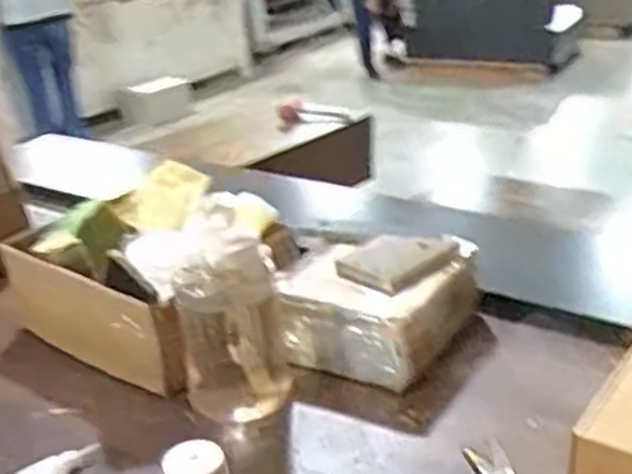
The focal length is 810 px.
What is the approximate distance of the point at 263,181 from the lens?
149.9 centimetres

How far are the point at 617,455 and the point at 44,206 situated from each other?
116.7 centimetres

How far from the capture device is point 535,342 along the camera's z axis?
954 millimetres

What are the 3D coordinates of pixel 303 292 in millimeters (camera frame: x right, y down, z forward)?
(-14, 66, 962)

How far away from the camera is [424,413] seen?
87.9 cm

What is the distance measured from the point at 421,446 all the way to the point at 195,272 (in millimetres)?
293

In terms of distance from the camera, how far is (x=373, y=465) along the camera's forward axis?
803 mm

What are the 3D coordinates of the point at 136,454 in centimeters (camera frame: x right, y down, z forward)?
(-18.7, 22.9, 85.6)

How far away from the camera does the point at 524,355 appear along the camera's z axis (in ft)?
3.05

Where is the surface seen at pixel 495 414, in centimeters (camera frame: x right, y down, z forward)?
(19.2, 18.9, 84.3)

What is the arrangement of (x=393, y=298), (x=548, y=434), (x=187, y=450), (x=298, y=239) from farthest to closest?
(x=298, y=239), (x=393, y=298), (x=548, y=434), (x=187, y=450)

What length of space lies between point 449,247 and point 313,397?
0.829 feet

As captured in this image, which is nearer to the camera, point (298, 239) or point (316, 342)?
point (316, 342)

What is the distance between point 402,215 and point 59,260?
0.56 metres

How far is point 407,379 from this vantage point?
36.28 inches

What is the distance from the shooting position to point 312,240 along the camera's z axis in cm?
107.0

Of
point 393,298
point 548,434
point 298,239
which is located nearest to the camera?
point 548,434

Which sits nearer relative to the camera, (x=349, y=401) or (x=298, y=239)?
(x=349, y=401)

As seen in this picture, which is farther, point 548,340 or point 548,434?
point 548,340

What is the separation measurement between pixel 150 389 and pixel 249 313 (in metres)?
0.19

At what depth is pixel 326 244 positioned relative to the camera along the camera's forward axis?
3.480 ft

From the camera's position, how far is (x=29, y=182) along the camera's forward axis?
153.7 centimetres

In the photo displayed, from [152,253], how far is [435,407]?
0.36 meters
